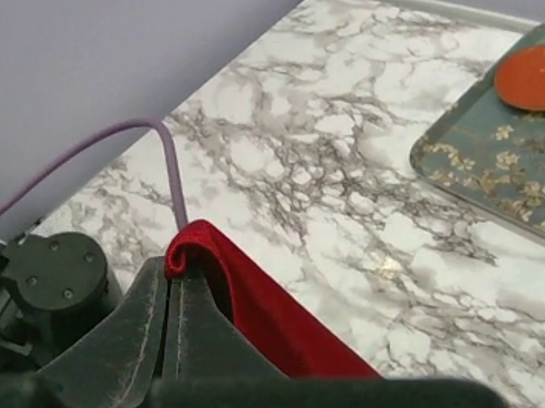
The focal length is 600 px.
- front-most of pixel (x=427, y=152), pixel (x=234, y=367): Pixel (x=234, y=367)
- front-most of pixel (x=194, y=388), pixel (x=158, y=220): Pixel (x=194, y=388)
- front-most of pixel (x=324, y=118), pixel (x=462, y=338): Pixel (x=462, y=338)
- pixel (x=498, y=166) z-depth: 69.6 cm
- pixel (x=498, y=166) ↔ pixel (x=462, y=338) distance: 21.2 cm
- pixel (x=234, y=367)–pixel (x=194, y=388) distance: 4.9 cm
